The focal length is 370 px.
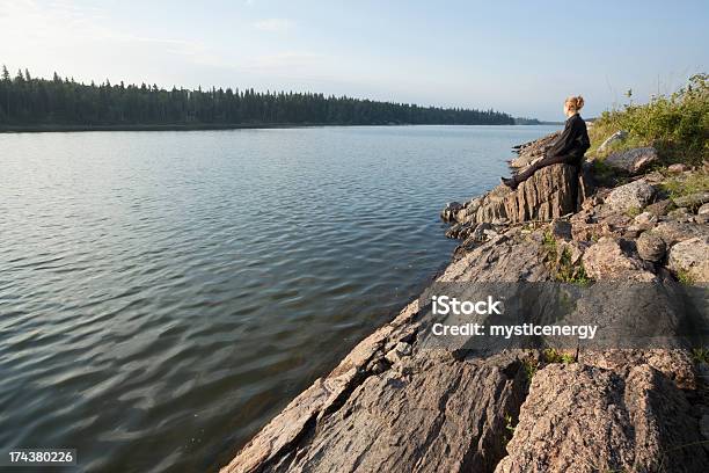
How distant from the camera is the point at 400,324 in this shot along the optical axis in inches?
273

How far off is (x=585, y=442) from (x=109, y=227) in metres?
18.0

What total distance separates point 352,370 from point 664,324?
14.6 ft

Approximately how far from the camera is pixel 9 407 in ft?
20.6

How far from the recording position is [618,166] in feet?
43.4

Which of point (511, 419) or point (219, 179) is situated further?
point (219, 179)

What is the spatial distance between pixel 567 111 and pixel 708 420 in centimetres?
1081

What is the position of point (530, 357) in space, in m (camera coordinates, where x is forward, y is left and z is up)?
(5.28, -2.52, -1.74)

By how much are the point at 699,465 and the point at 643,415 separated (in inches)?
19.0

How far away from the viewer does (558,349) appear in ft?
17.4

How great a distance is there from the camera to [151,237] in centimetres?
1471

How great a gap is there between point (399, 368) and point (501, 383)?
140 cm

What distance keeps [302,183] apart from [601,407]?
84.6ft

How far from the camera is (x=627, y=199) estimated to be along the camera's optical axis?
9.77m

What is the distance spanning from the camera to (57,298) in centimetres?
973

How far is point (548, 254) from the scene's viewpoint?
26.1 feet

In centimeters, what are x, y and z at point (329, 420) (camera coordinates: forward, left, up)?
(474, 32, -237)

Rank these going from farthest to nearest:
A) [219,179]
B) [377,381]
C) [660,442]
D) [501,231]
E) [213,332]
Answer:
[219,179] → [501,231] → [213,332] → [377,381] → [660,442]

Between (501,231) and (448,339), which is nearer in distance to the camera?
(448,339)

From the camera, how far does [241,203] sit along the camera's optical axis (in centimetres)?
2112

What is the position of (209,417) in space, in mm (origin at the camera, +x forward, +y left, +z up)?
(6133, 2424, -3023)

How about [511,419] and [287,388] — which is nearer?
[511,419]

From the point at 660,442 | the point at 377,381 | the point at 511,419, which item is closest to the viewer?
the point at 660,442
